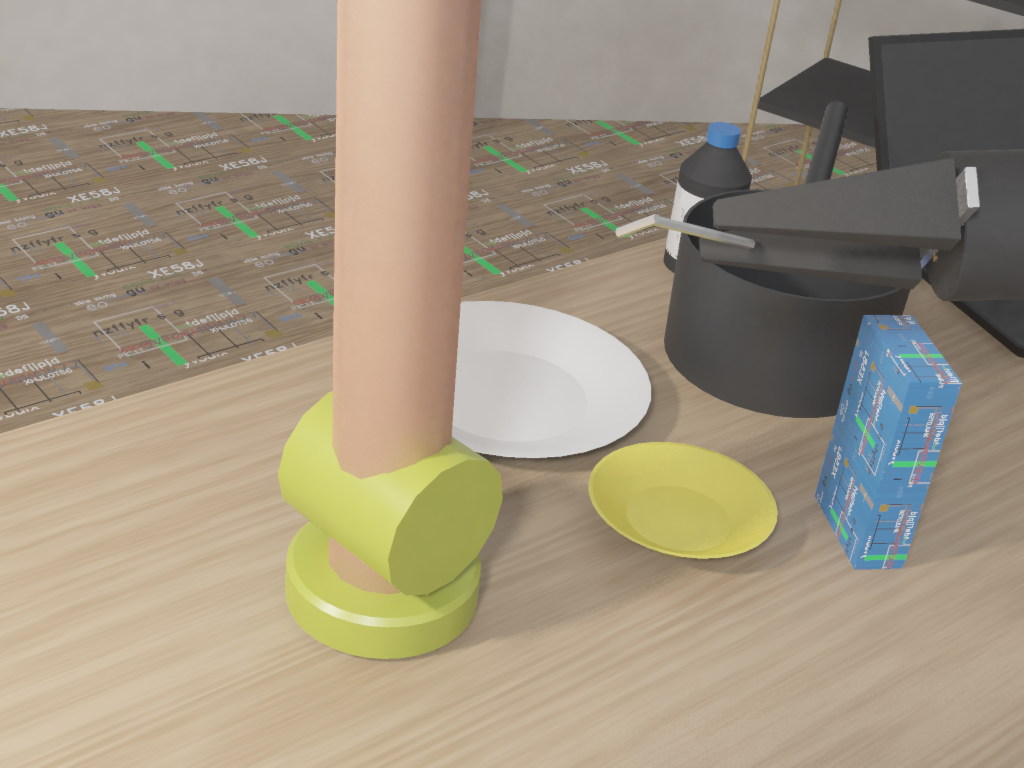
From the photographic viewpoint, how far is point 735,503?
1155 mm

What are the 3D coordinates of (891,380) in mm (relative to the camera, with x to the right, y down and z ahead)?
(261, -2, 1056)

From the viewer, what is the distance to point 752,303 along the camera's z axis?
1.233 metres

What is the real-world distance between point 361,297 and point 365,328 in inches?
0.77

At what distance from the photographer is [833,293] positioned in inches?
55.47

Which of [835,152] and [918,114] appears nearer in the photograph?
[835,152]

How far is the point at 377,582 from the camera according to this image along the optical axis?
0.982 metres

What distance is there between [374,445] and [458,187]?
174 millimetres

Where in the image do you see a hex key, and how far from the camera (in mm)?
(684, 228), 822 mm

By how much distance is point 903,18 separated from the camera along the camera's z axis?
3.834 metres

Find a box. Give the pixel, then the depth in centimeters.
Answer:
(886,440), 106.4 centimeters

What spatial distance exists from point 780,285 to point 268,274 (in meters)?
1.730

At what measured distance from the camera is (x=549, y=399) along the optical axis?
1.256 meters

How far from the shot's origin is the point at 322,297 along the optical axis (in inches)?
115.83

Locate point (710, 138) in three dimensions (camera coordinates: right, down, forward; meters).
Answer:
(0.183, -0.226, 1.414)

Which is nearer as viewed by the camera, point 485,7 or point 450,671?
point 450,671

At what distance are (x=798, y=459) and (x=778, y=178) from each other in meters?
2.507

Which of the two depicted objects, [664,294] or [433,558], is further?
[664,294]

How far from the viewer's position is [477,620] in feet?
3.370
